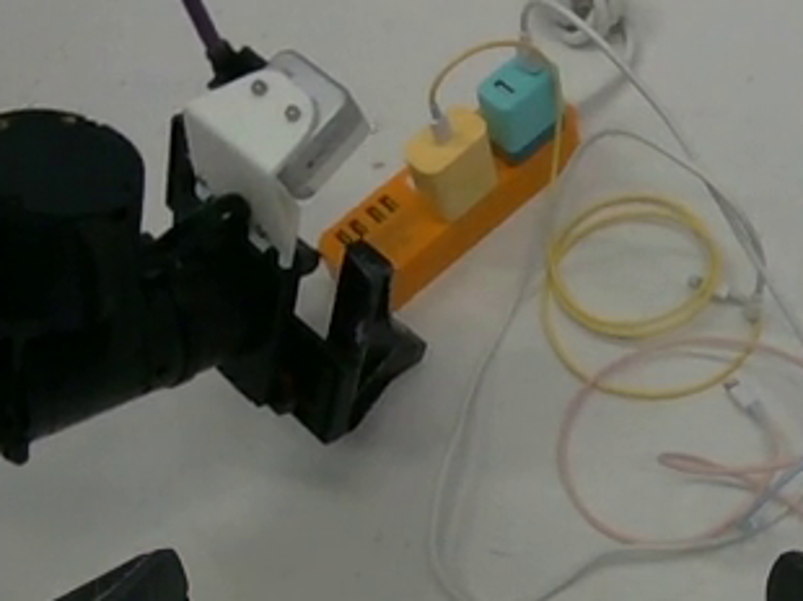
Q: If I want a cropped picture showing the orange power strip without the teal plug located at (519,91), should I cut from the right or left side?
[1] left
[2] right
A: [2] right
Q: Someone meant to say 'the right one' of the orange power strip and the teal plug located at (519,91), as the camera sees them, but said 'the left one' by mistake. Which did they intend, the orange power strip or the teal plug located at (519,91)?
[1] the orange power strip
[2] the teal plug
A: [2] the teal plug
